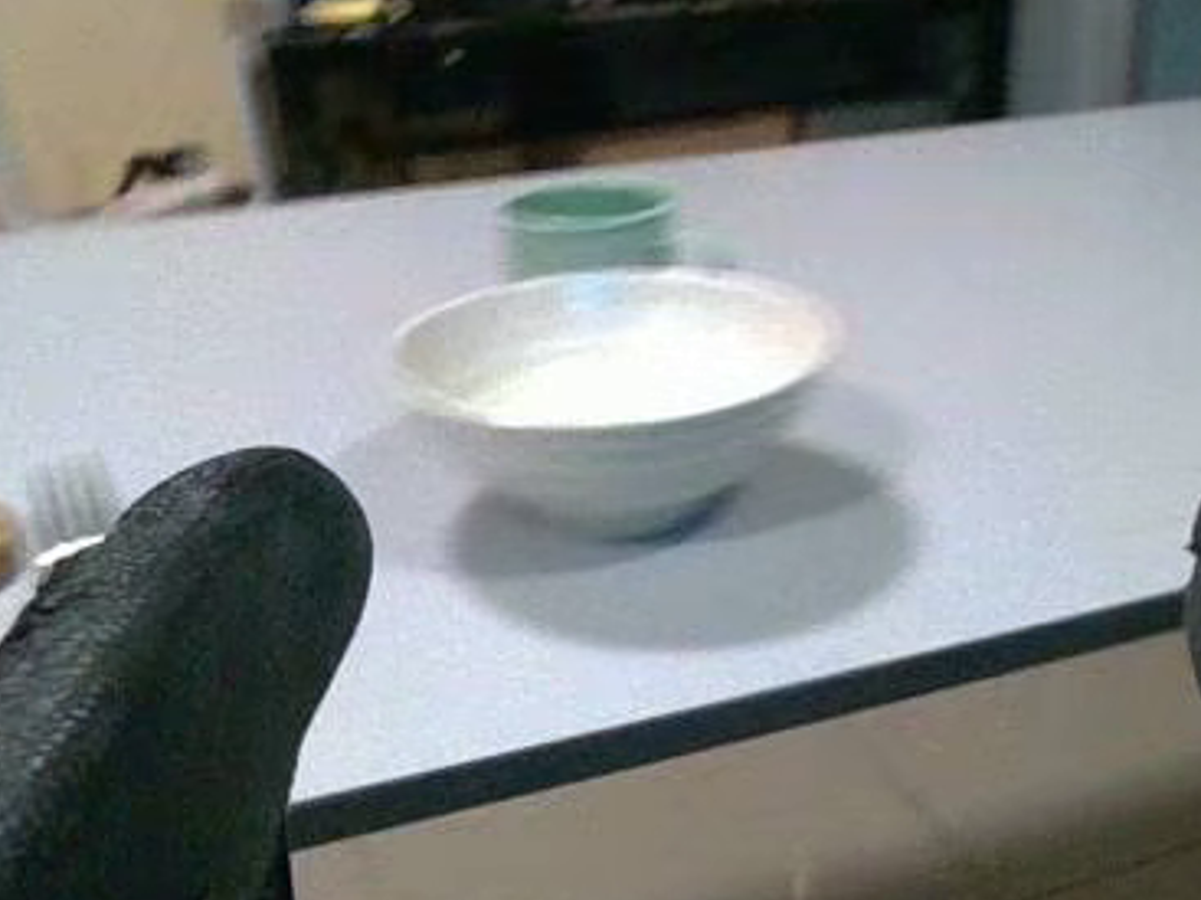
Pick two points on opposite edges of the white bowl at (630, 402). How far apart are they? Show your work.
Actual span ~ 12.5 cm
Edge pixels: (413, 402), (796, 402)
Apparent span = 796 - 413 = 383 px
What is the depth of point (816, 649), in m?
0.402
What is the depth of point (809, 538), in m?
0.463
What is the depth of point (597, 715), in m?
0.374
